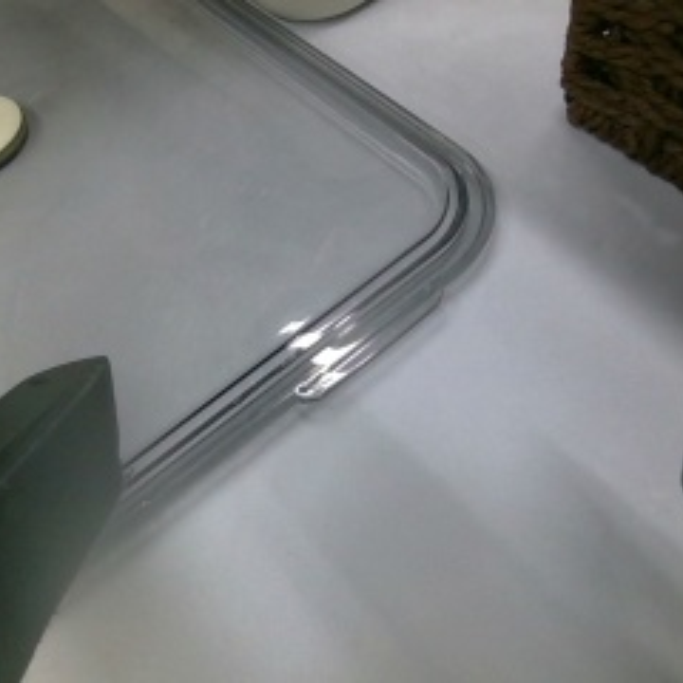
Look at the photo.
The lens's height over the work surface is thirteen centimetres.
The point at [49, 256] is zero centimetres above the work surface.
